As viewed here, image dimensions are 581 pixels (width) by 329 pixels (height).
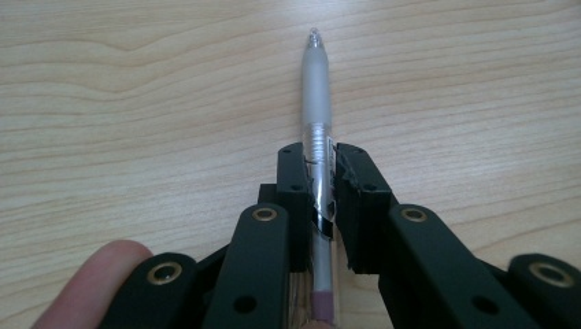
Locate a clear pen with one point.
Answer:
[318,129]

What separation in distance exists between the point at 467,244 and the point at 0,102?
20.0 cm

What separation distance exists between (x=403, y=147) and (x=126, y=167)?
111mm

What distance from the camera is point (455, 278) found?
0.169 feet

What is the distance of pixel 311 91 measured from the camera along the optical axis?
10.9 cm

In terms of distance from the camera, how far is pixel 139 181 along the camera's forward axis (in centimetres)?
11.5

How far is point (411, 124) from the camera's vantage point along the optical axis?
0.407 feet

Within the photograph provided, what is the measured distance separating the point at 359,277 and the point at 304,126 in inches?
2.13

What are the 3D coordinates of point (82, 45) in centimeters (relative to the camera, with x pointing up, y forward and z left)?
(5.8, 14.4, 10.2)

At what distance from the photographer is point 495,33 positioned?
0.145 meters

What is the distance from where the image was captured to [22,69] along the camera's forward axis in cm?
13.8

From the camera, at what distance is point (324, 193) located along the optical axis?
0.306 ft

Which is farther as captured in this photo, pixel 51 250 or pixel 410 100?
pixel 410 100

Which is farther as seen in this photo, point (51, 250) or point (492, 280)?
point (51, 250)

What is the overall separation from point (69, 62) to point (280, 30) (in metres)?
0.102

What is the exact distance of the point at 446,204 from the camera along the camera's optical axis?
11.0 centimetres

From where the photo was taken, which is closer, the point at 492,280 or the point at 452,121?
the point at 492,280

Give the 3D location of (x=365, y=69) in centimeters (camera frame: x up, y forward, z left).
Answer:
(4.4, 13.6, -3.4)
